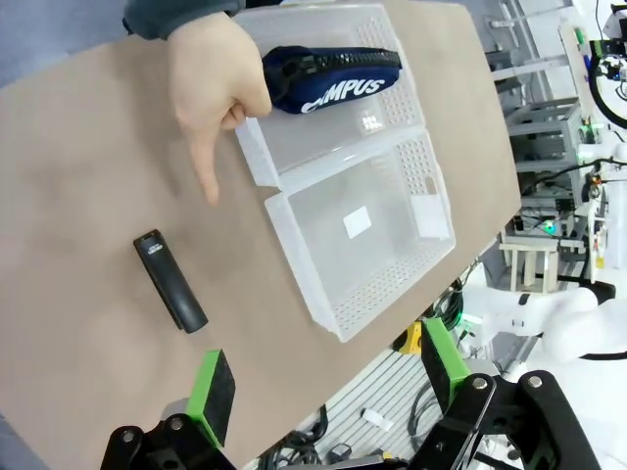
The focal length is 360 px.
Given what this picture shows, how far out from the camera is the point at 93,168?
0.33 meters

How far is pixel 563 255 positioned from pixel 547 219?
537 mm

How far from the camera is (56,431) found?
303 millimetres

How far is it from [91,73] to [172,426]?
39.2 centimetres

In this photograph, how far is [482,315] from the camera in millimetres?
870

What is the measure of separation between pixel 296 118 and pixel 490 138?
576 mm

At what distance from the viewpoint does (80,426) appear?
12.71 inches

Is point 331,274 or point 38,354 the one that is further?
point 331,274

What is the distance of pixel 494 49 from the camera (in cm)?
258.1

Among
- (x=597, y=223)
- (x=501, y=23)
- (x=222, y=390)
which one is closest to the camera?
(x=222, y=390)

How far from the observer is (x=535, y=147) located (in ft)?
7.67

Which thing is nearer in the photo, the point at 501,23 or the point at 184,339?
the point at 184,339

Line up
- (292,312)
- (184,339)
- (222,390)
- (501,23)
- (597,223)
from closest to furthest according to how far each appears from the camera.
1. (222,390)
2. (184,339)
3. (292,312)
4. (597,223)
5. (501,23)

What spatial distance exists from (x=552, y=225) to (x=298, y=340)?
8.140 ft

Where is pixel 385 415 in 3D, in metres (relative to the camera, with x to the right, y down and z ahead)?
(0.181, 0.447, 0.822)

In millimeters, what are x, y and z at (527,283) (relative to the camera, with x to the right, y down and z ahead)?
(1759, 355, 2565)

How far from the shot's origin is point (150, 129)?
1.200ft

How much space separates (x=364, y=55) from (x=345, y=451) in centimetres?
78.6

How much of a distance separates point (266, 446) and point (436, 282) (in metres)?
0.44

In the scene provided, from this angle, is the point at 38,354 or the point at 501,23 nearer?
the point at 38,354

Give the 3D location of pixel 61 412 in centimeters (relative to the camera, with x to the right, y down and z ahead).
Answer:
(-30.2, 20.5, 31.0)

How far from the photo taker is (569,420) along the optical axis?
0.07 metres

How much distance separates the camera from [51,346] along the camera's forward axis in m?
0.31
